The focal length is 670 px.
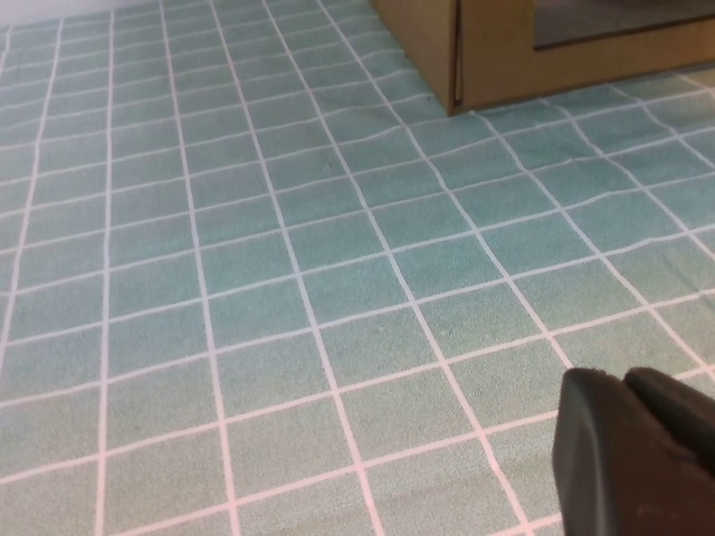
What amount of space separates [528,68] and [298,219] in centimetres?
18.0

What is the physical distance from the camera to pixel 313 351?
0.301m

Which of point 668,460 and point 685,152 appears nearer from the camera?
point 668,460

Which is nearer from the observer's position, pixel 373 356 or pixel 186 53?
pixel 373 356

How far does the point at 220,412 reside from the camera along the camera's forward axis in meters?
0.280

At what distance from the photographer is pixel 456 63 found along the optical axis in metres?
0.424

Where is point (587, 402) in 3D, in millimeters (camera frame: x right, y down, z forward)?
(35, 19, 101)

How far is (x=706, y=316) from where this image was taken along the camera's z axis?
0.971 feet

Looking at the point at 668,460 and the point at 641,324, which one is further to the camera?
the point at 641,324

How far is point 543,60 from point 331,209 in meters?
0.171

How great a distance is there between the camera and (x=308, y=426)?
0.271m

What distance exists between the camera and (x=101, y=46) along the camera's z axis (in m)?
0.588

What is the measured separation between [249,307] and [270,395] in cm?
5.7

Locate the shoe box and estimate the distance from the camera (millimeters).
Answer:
(498, 57), 419 millimeters

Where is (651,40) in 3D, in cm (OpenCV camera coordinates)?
(19.3, -15.1, 43.7)

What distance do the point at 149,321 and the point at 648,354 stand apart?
0.735 ft

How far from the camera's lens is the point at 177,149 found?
1.462ft

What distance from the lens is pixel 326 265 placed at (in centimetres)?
34.5
